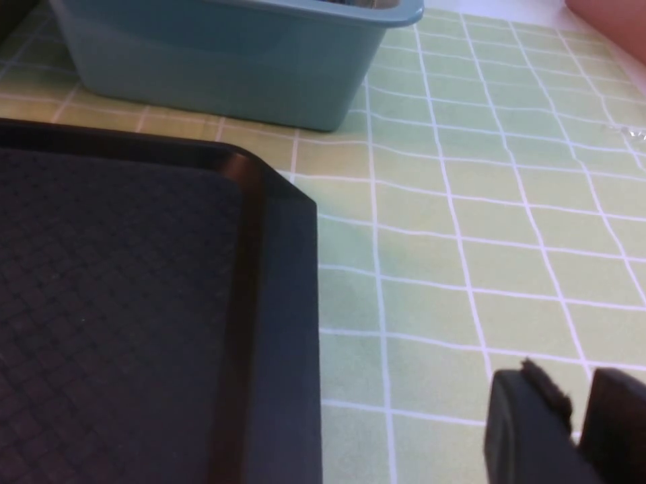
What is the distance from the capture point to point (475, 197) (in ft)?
1.21

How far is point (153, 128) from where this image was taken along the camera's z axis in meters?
0.38

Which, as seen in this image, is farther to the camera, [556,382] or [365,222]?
[365,222]

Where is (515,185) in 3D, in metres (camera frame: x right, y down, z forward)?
(0.122, -0.036, 0.385)

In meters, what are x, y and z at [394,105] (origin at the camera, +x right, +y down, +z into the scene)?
(0.052, -0.099, 0.441)

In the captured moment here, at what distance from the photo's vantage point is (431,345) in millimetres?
278

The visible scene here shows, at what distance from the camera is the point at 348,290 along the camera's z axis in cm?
29.9

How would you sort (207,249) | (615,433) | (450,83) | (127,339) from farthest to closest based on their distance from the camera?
1. (450,83)
2. (207,249)
3. (127,339)
4. (615,433)

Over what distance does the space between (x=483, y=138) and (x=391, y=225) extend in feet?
0.41

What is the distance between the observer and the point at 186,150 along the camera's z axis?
346 mm

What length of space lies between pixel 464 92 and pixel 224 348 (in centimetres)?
30.3

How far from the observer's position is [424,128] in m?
0.42

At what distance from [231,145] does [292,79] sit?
5.7 centimetres

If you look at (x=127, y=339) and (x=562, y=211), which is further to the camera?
(x=562, y=211)

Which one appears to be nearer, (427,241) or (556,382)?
(556,382)

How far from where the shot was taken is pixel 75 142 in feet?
1.12

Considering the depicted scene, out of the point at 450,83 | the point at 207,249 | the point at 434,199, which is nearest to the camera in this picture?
the point at 207,249

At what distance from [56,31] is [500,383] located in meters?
0.45

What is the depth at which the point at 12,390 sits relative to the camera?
235 millimetres

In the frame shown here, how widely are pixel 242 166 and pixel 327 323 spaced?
109mm

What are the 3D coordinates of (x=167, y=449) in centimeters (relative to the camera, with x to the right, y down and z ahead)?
(-5.7, 7.6, 22.5)

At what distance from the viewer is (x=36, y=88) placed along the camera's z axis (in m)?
0.40

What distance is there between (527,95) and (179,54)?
27.0 cm
